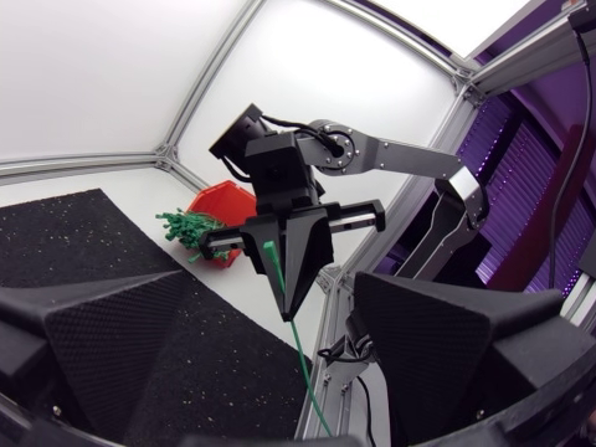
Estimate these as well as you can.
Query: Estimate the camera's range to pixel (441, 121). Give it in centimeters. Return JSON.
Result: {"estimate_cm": 65}
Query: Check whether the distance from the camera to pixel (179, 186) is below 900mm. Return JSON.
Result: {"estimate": true}
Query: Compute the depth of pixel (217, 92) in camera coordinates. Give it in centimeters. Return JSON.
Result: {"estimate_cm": 70}
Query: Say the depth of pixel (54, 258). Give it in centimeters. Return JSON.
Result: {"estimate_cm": 32}
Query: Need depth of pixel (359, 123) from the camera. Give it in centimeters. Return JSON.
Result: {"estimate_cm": 64}
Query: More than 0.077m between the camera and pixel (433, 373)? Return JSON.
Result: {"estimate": false}
